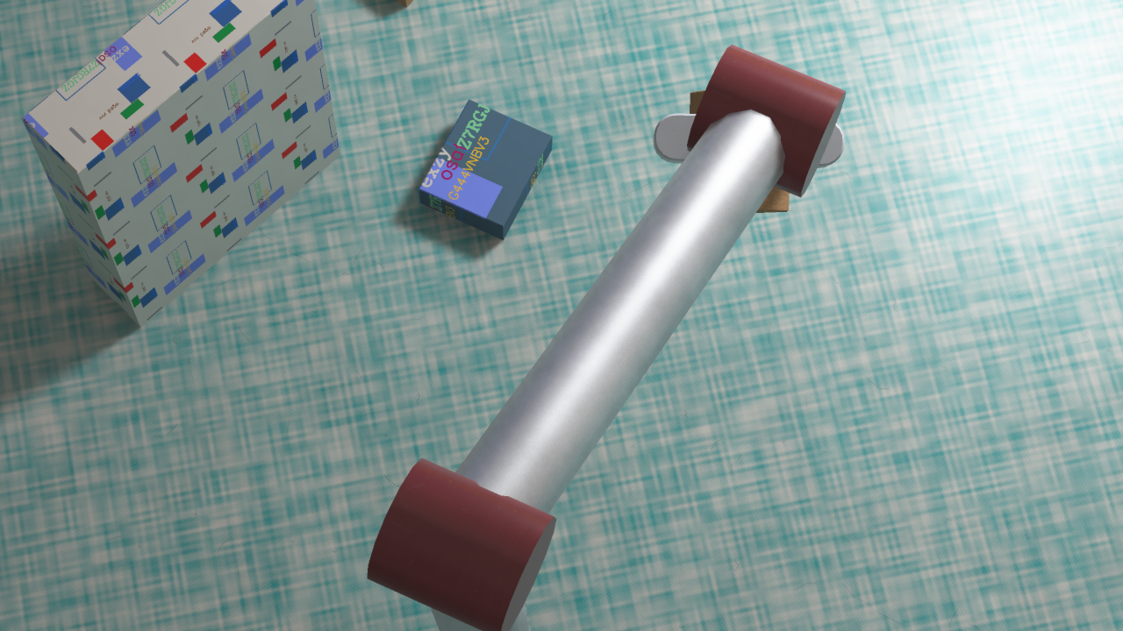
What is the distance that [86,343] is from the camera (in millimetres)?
1773

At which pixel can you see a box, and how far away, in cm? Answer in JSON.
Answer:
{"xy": [485, 169], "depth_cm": 180.1}

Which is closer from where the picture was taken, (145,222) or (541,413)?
(541,413)

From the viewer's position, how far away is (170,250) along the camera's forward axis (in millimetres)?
1718

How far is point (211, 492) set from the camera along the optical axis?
173.2 centimetres

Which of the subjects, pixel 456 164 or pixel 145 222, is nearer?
pixel 145 222

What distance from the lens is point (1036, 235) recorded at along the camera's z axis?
1.82 m

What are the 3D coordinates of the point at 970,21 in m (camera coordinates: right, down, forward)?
(0.321, -0.231, 1.883)

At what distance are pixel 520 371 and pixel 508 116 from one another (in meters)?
0.20

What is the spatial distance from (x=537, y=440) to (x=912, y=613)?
70.1cm

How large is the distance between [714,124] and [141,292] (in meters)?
0.64

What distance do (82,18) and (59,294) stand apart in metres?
0.23

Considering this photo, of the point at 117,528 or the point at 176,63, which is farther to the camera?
the point at 117,528

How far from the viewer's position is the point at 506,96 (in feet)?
6.08

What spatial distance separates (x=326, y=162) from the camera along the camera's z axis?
1.82 m

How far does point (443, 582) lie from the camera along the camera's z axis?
1.03 m

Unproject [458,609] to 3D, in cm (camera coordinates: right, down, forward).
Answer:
(-4.5, 12.8, 104.1)

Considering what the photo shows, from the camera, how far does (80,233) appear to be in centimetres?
168.5
